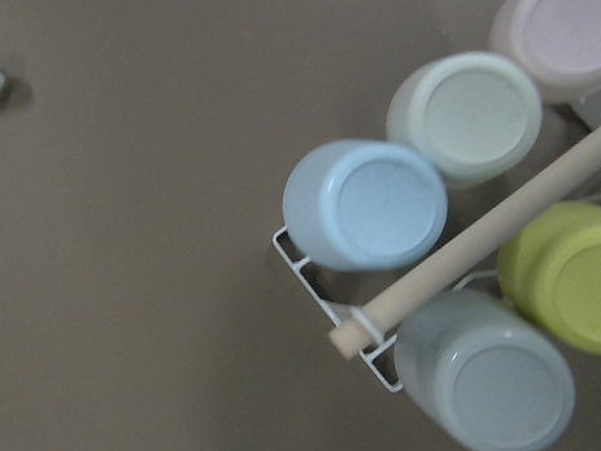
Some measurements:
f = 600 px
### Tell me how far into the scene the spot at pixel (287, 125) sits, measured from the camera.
432 mm

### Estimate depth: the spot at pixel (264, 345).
413 mm

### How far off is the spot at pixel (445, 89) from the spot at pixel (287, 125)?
175 mm

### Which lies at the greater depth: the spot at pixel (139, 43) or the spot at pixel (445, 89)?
The spot at pixel (139, 43)

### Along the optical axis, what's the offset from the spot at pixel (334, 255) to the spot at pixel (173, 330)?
139 mm

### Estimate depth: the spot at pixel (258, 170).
427 mm

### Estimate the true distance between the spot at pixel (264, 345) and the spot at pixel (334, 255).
160 mm

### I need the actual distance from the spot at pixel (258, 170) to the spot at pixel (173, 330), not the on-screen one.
127 mm

